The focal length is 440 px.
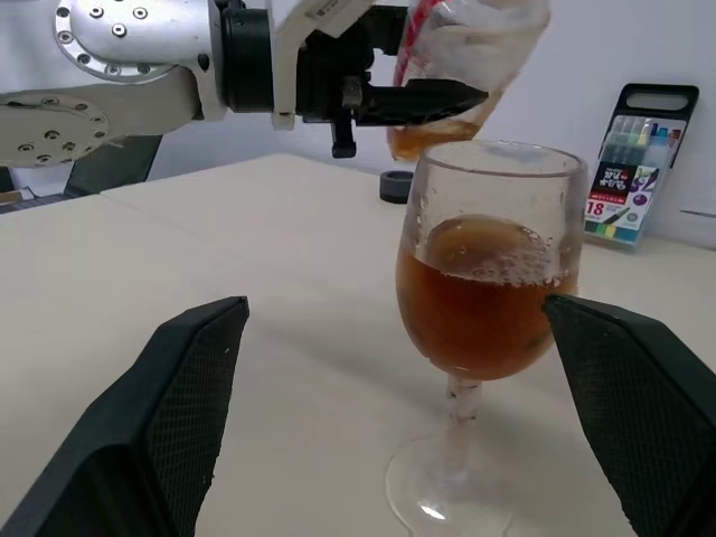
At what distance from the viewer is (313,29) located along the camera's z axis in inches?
7.74

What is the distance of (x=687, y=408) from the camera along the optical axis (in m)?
0.061

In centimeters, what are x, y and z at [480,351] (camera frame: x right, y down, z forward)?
(5.1, 3.2, 17.4)

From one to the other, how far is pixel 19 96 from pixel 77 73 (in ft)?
0.092

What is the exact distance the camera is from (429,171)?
17.2 centimetres

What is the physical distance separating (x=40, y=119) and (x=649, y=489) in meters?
0.270

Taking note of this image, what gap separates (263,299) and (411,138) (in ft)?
0.700

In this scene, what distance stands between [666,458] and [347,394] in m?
0.243

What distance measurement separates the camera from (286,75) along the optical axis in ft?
0.711

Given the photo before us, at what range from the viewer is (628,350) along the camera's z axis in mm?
74

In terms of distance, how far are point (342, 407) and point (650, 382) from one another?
0.234m

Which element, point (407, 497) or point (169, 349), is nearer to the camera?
point (169, 349)

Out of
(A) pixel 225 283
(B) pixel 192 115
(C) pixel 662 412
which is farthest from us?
(A) pixel 225 283

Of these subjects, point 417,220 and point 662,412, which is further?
point 417,220

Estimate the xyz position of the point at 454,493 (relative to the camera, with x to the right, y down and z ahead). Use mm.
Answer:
(54, 117, 231)

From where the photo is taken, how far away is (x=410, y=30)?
0.747 feet

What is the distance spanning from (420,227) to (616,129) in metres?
0.517

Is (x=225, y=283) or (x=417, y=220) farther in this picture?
(x=225, y=283)

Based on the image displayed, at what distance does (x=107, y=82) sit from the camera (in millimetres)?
207

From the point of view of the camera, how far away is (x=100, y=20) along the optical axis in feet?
0.661

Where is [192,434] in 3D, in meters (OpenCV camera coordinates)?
(-0.025, 0.026, 0.070)

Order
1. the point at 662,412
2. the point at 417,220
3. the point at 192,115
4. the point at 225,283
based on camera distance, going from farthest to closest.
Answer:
the point at 225,283
the point at 192,115
the point at 417,220
the point at 662,412

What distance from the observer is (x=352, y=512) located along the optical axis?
0.723ft
